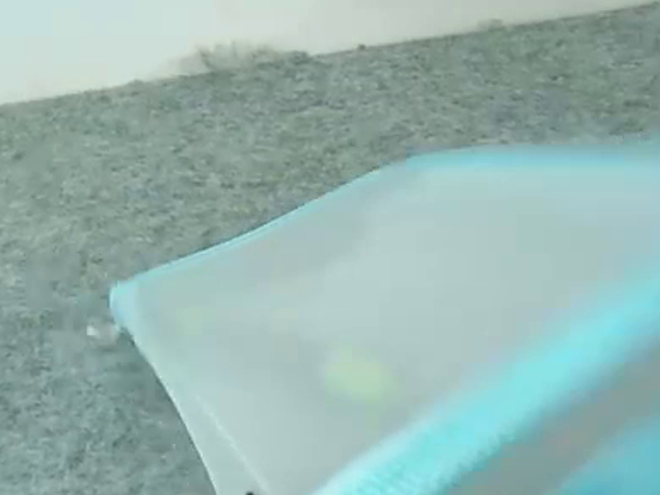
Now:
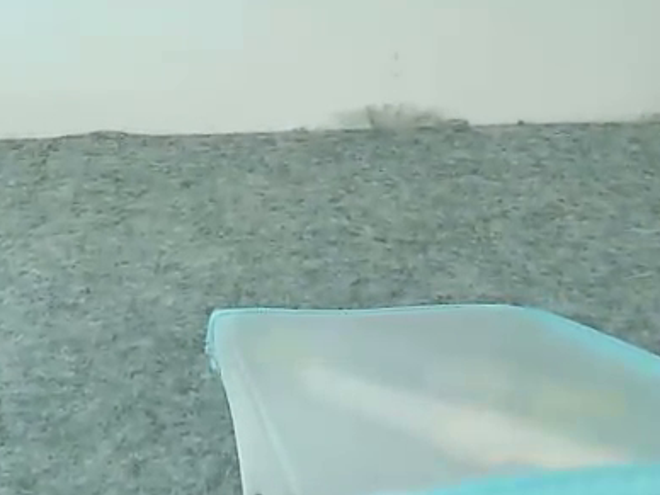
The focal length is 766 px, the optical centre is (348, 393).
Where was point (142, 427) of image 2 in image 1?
out of view
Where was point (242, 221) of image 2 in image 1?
[82, 187]
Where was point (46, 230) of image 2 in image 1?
out of view
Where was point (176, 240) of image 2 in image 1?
[13, 216]
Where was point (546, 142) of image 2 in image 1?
[388, 63]
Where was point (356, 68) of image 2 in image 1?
[184, 11]
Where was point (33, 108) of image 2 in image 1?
out of view
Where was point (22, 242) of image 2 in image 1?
out of view
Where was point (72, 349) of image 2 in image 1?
out of view
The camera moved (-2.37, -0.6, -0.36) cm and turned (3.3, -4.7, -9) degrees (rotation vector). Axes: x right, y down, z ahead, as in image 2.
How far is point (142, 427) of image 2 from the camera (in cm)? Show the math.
Match in image 1: out of view, so can't triangulate
Estimated depth: about 25.3 cm
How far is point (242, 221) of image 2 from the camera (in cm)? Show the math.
Match in image 1: (82, 187)
Lens distortion: small
Without the rotation = (82, 187) rotated by (-3.3, 4.7, 9) degrees = (184, 205)
Disparity in x = 184 - 242 = -58 px
Pixels from centre = 184 - 348 = -164 px
Depth = (focal length * move right - pixels from centre * move ahead) / disparity = (766 * (-2.37) - (-164) * (-0.36)) / (-58) = (-1815.42 - 59.04) / (-58) = -1874.46 / (-58) = 32.3 cm
